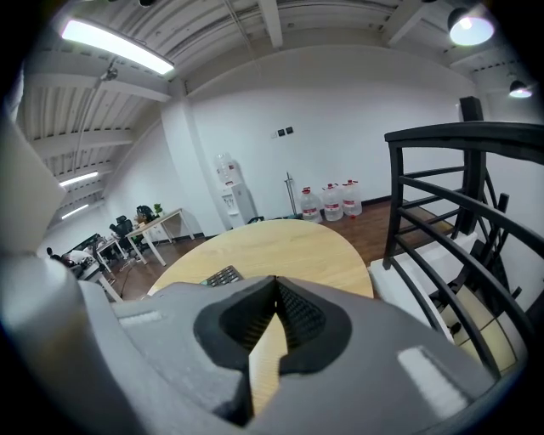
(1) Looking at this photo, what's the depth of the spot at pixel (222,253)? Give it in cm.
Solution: About 40.8 centimetres.
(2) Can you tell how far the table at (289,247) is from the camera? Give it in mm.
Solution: About 359 millimetres.
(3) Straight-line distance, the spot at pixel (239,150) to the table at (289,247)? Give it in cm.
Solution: About 179.9 centimetres.
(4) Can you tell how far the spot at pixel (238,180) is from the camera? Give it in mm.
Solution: About 1781 millimetres.
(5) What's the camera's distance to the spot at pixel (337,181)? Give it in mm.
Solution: About 1719 millimetres.
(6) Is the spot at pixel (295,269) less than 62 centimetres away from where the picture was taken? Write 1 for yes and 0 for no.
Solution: 1
